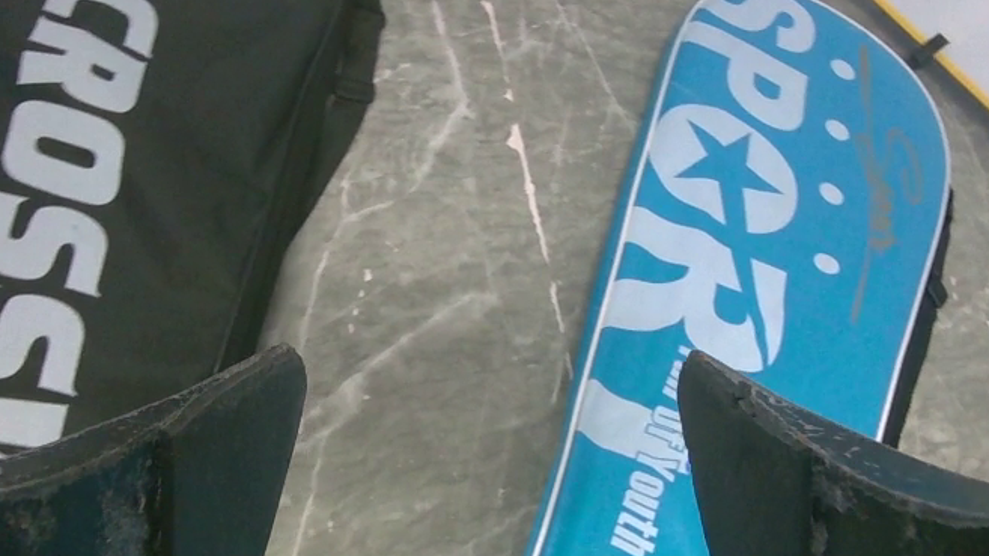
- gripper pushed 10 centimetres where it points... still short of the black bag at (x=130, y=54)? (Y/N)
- Y
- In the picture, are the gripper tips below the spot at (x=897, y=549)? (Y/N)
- N
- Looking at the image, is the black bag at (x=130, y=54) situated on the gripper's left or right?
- Left
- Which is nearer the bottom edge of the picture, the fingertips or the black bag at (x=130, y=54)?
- The fingertips
